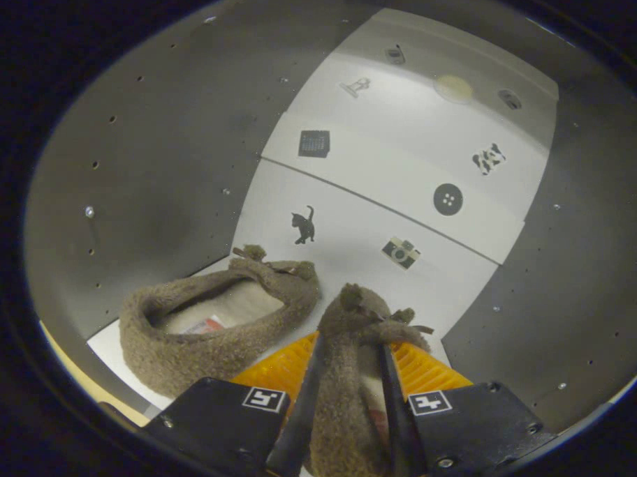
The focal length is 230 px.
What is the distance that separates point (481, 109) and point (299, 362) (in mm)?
375

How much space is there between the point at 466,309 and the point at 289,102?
41.3 cm

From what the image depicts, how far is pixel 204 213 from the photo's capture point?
218 mm

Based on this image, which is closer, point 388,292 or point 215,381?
point 215,381

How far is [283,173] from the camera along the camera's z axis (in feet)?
0.906

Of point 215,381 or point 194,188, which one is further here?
point 194,188

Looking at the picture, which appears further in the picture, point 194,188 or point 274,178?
point 274,178

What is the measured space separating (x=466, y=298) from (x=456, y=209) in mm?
147

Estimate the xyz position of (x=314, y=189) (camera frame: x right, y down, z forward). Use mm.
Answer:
(-6, -70, 272)

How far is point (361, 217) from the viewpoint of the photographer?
10.53 inches

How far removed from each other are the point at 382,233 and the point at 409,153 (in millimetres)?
119

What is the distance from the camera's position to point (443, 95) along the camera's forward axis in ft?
0.666

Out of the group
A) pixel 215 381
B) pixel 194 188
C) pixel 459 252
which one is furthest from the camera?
pixel 459 252

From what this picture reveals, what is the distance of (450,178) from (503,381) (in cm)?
28.1

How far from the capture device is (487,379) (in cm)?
14.3

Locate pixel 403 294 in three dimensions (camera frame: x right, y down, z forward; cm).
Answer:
(11.2, 8.7, 27.7)

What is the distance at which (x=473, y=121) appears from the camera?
0.203 meters

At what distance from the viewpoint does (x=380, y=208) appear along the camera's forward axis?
26.0 cm

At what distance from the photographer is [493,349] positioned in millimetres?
165

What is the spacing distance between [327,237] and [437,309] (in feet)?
0.635

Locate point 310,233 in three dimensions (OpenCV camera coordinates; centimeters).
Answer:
(-1.0, -0.8, 28.6)

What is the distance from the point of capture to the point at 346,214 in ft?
0.890

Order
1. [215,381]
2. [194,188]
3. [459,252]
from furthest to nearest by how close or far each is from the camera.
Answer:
[459,252]
[194,188]
[215,381]
